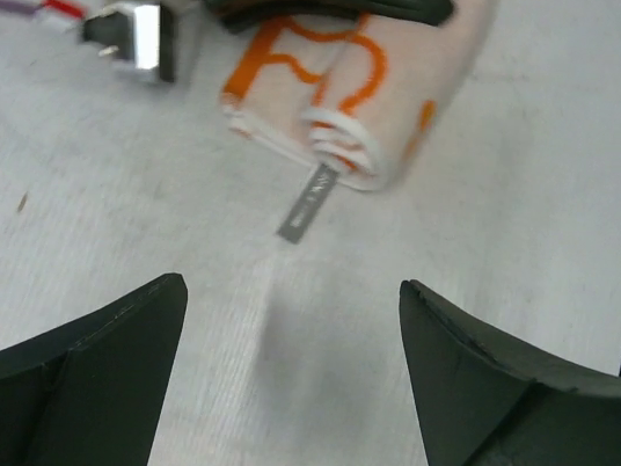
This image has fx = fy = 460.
**How far from the camera would you say the spot at pixel 275,322 is (centimetres)? Return JSON.**
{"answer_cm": 24.8}

**distance from camera to the spot at pixel 118,211 (centimetres)? Return JSON.**
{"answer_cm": 26.3}

**Between the spot at pixel 426,110 and the spot at pixel 107,132, which is further from where the shot was taken? Return JSON.**
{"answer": "spot at pixel 107,132"}

